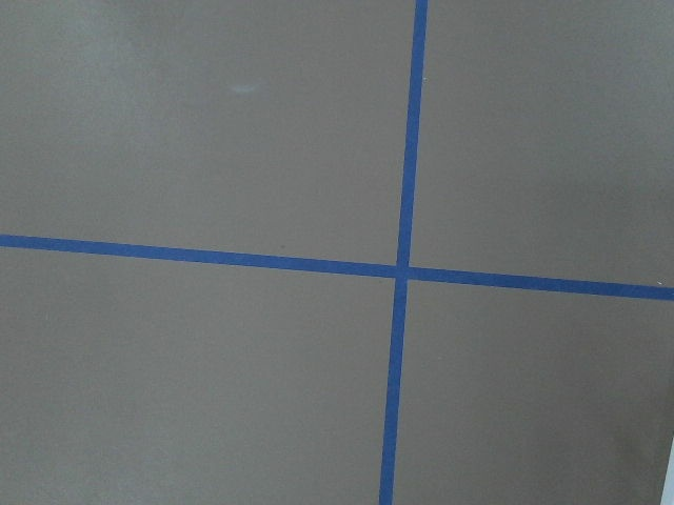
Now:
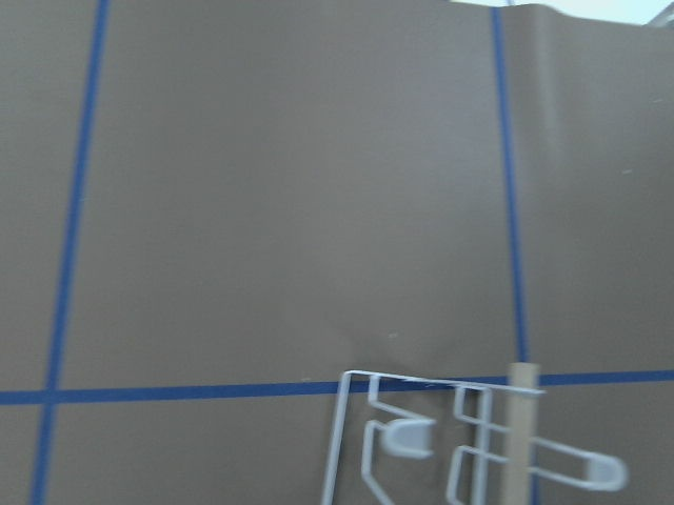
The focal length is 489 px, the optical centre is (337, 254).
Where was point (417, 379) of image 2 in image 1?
out of view
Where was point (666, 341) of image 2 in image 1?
out of view
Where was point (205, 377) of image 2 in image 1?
[552, 269]
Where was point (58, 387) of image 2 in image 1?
[409, 264]
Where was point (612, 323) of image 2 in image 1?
out of view
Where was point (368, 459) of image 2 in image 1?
out of view
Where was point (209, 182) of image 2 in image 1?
[558, 61]
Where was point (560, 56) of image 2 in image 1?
out of view
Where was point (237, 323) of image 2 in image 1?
[586, 216]
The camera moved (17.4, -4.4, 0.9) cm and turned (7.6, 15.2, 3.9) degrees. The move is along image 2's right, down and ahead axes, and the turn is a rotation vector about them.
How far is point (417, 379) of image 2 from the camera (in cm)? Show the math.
Match in image 1: out of view, so can't triangulate
Depth by eye ≈ 42.8 cm
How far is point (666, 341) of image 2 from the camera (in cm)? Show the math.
Match in image 1: out of view, so can't triangulate
Depth by eye ≈ 49.2 cm
